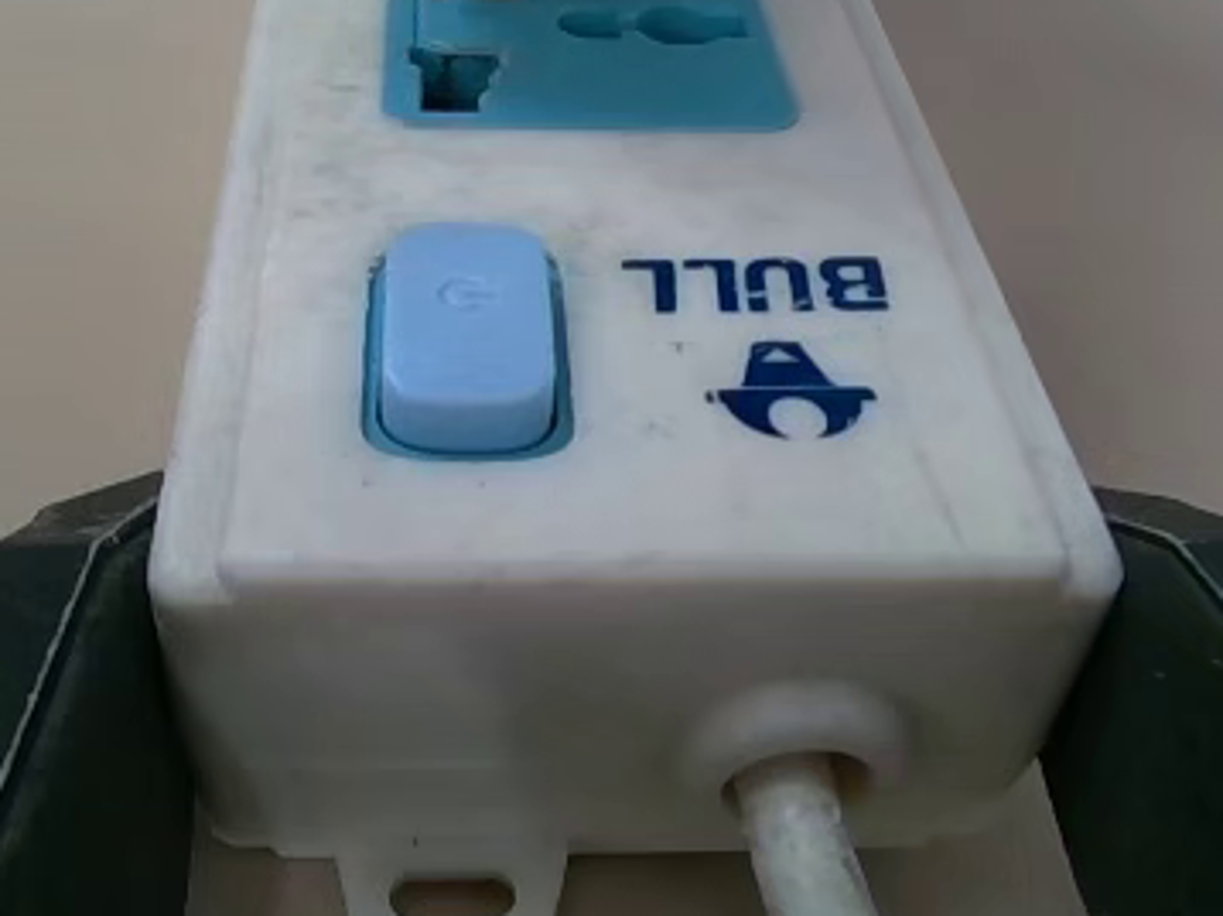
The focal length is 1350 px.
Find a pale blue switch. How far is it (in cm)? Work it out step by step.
Location: (462, 292)
Endpoints: (380, 338), (555, 338)
Span in the image = 555 - 380 = 175 px
True span ≈ 1.0 cm
Depth = focal length × true span / span in the image = 1350 × 1.0 / 175 = 7.7 cm
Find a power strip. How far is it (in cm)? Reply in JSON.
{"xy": [654, 473], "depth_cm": 7.8}
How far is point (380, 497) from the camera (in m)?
0.075
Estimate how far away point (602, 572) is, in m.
0.073
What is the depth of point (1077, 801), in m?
0.081
